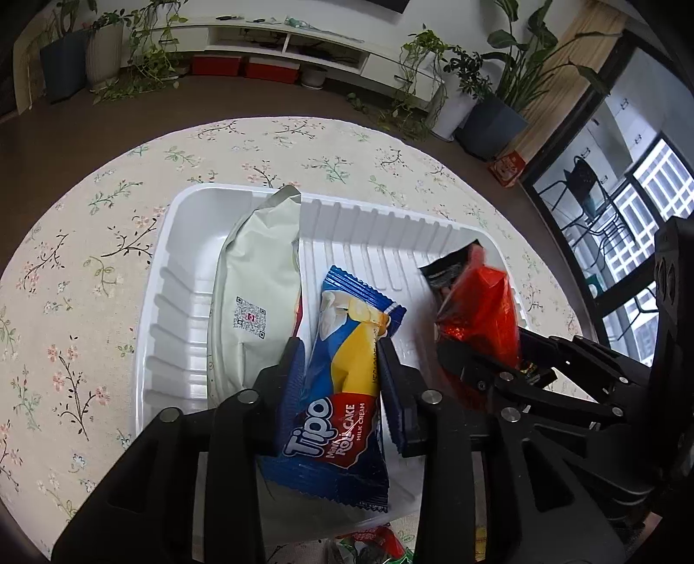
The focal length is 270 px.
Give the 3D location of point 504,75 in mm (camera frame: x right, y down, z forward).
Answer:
(1326, -1627, 1373)

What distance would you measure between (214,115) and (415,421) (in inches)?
56.13

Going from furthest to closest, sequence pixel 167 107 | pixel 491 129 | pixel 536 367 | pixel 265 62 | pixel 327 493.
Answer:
pixel 491 129 > pixel 265 62 > pixel 167 107 > pixel 536 367 > pixel 327 493

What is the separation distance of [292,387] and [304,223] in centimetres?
12.8

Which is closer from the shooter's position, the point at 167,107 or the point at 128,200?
the point at 128,200

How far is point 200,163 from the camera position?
205 millimetres

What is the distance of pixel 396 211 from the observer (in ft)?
0.66

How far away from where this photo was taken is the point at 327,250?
20.7 centimetres

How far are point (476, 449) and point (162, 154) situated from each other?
305mm

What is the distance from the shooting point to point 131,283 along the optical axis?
0.434 feet

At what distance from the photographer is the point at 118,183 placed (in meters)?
0.16

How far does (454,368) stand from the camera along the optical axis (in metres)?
0.14

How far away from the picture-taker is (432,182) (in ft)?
1.04

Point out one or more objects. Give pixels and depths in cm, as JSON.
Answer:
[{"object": "black packet", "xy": [446, 269], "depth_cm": 19.9}, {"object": "pale green packet", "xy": [256, 282], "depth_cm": 12.7}, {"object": "red packet", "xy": [482, 303], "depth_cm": 13.8}, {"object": "white plastic tray", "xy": [173, 303], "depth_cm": 13.2}]

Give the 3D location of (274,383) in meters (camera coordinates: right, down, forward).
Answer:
(-0.022, 0.036, 0.086)

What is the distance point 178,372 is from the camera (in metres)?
0.12

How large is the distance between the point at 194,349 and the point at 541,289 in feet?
1.27

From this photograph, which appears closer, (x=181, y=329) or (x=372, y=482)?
(x=372, y=482)
